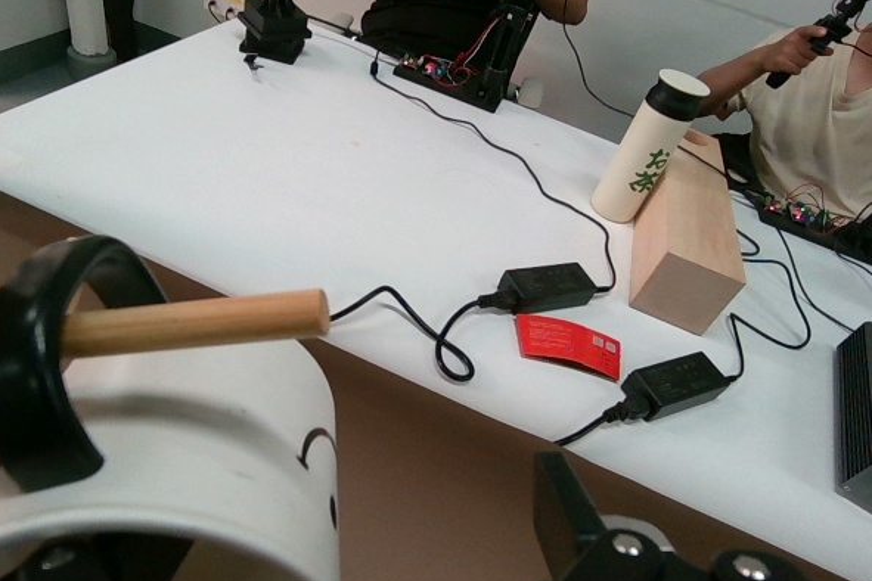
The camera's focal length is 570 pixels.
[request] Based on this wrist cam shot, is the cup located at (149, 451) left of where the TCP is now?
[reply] Yep.
